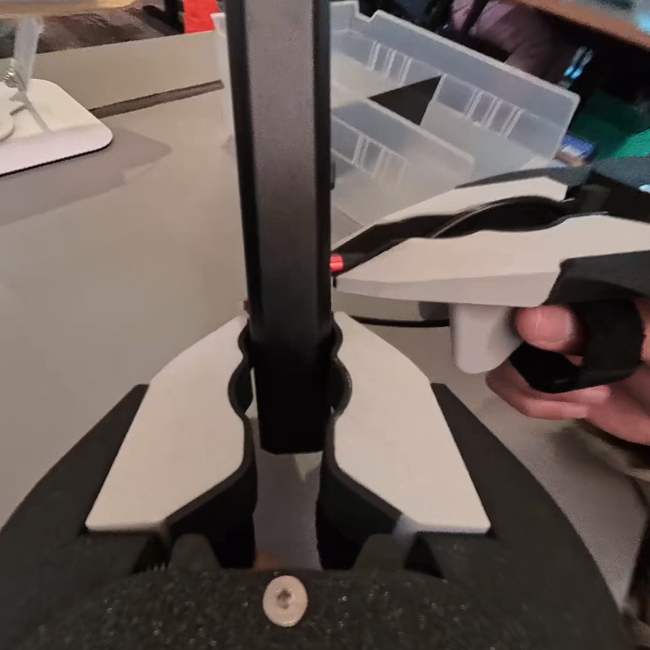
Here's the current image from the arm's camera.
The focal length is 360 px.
Which one's nearer, the hub seen at (282, 124) or the point at (130, 49)? Answer: hub seen at (282, 124)
I'd like the distance from the camera to the point at (239, 224). Report lengths in inches. Leave out the unit. Answer: 12.9
Which is farther from the spot the photo was taken from, the point at (305, 295) or the point at (643, 180)? Answer: point at (643, 180)
i need the depth for the point at (116, 518)
Report lengths in inches. Leave out the unit. Answer: 2.3
